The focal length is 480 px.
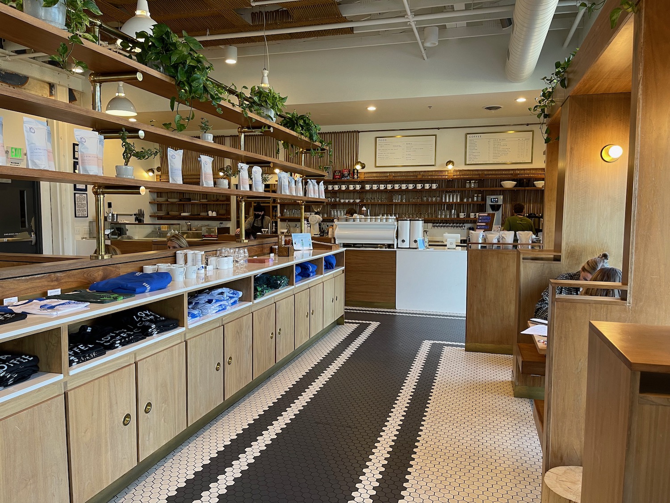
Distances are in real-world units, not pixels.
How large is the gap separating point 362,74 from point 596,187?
5191 mm

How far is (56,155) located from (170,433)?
6893mm

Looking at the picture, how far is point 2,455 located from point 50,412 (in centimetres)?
23

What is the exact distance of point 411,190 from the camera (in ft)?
34.2

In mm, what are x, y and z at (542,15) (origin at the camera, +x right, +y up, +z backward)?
(2118, 2398, -4844)

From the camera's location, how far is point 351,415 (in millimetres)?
3555

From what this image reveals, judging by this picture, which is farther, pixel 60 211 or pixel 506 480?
pixel 60 211

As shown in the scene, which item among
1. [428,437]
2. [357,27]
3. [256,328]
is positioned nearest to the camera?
[428,437]

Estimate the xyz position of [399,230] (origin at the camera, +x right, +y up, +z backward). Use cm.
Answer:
(101, 33, -742)

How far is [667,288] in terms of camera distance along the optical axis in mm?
2439

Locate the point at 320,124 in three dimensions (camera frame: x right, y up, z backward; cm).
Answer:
(-32, 292, -1096)

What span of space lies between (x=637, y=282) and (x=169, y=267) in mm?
2826

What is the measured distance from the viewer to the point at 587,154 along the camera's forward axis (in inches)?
166

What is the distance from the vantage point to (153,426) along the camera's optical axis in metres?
2.67

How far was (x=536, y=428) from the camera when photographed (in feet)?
11.1

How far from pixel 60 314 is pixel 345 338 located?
402 centimetres

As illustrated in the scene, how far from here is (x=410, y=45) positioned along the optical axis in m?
8.09

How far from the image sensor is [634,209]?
2.45 metres

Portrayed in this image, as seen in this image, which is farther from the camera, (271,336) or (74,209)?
(74,209)

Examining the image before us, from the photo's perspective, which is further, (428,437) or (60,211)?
(60,211)

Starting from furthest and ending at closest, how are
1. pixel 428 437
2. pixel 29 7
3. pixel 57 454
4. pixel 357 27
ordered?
pixel 357 27 > pixel 428 437 > pixel 29 7 > pixel 57 454

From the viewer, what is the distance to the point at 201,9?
639 cm

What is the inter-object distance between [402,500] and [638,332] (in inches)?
61.4
